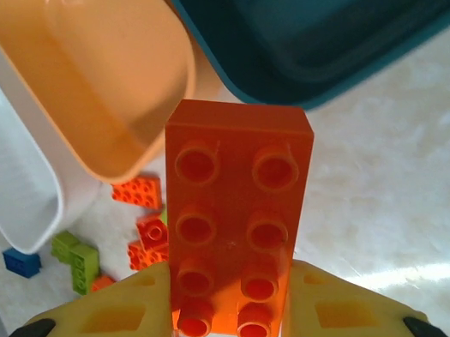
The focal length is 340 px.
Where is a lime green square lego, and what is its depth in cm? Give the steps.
Location: (63, 243)
Edges: (57, 258), (70, 233)
Span in the image = sqrt((70 - 57)^2 + (258 - 233)^2) = 28 px
True span ≈ 3.7 cm
Depth = focal length * true span / span in the image = 340 * 3.7 / 28 = 44.9 cm
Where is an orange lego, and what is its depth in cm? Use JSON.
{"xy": [237, 157], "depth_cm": 7.1}
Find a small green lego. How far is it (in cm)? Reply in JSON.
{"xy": [83, 255], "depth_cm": 41.6}
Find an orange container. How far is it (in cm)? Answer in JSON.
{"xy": [95, 43], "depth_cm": 34.0}
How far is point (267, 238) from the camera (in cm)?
7.9
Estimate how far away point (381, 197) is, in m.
0.24
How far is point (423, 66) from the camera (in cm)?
21.1
